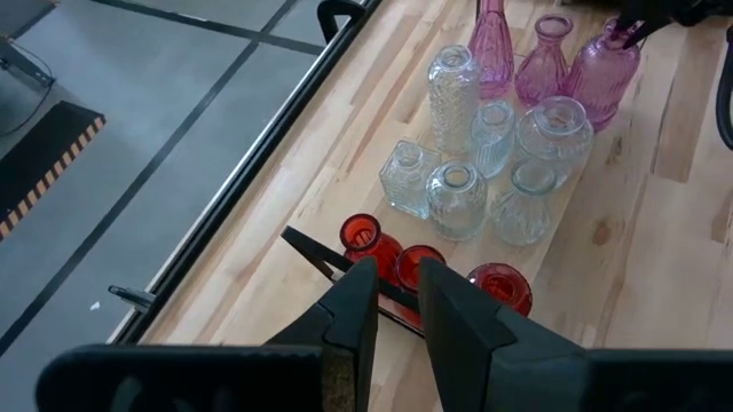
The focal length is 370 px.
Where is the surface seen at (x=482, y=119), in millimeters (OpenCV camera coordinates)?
(124, -97, 402)

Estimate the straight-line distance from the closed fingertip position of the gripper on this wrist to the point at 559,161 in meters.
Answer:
0.304

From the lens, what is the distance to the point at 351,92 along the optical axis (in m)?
0.626

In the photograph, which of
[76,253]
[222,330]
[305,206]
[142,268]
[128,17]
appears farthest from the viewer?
[128,17]

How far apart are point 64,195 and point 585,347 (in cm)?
240.8

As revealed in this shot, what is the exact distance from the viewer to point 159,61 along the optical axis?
7.533 ft

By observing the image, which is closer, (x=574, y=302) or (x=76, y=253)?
(x=574, y=302)

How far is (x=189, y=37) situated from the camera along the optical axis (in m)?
2.348

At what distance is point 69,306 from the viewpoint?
63.05 inches

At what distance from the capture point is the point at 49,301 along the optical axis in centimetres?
163.4

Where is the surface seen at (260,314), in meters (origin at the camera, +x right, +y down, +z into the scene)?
(-0.140, 0.136, 0.477)

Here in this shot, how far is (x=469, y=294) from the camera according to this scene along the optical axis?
0.079 meters

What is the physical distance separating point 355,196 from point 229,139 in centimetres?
153.5

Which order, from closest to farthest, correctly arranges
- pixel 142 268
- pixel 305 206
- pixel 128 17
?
pixel 305 206 < pixel 142 268 < pixel 128 17

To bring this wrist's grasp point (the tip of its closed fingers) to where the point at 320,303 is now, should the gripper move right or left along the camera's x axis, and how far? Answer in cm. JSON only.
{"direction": "left", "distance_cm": 2.0}

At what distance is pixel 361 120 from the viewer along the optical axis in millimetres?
592

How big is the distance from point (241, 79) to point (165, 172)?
0.654 metres

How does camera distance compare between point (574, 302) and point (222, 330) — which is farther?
point (222, 330)

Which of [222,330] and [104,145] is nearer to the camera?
[222,330]

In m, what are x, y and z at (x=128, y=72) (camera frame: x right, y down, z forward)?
(-1.509, -0.859, 2.306)

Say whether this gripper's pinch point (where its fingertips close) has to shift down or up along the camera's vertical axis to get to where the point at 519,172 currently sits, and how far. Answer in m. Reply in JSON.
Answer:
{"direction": "up", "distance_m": 0.051}

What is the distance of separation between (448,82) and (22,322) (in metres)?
2.130

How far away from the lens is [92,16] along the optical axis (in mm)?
2715

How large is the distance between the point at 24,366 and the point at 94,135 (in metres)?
1.235

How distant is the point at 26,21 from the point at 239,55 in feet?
6.592

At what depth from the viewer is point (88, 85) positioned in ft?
7.658

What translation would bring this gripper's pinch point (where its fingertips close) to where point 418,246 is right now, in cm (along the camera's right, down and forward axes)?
(3.3, 1.4, 21.6)
